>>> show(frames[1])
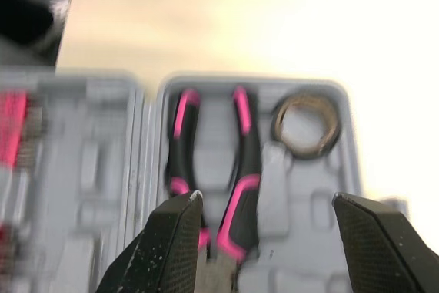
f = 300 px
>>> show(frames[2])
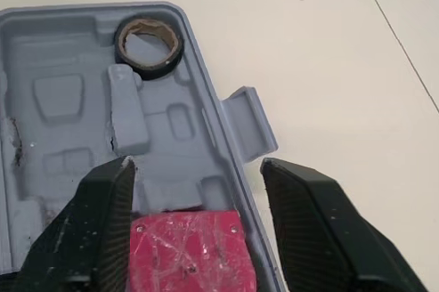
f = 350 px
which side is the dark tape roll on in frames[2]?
left
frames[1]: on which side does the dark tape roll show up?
right
